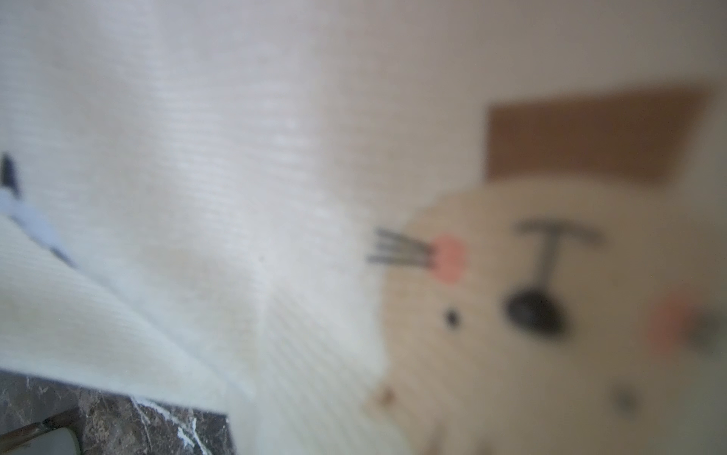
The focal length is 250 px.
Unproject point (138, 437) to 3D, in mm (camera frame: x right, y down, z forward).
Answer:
(-184, 163, 210)

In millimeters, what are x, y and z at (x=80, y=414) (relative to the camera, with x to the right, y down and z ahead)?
(-277, 173, 252)

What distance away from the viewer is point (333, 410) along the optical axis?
0.221 feet

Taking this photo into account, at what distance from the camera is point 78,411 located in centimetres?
25.4

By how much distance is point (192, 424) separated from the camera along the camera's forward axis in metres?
0.18

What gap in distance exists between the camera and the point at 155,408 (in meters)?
0.20

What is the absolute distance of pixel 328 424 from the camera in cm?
6.7

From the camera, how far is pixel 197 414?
183 mm

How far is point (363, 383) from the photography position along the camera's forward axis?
0.214ft

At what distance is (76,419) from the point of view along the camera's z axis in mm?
254

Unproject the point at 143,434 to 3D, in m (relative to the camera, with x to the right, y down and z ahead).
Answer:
(-0.177, 0.158, 0.208)

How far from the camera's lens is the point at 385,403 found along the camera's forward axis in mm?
62
